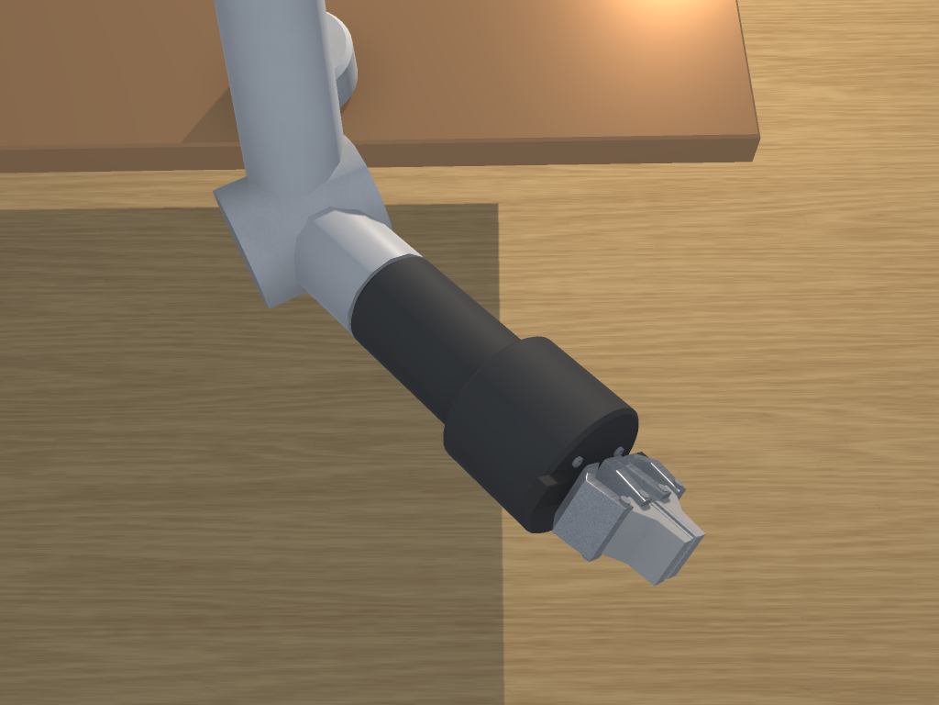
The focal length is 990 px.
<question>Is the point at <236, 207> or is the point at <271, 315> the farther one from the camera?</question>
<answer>The point at <271, 315>.</answer>
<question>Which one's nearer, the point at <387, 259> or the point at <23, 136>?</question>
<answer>The point at <387, 259>.</answer>
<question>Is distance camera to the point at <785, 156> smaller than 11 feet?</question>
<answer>Yes.</answer>
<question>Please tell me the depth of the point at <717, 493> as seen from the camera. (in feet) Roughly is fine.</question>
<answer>About 4 feet.</answer>
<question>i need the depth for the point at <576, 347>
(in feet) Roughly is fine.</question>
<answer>About 5 feet.</answer>
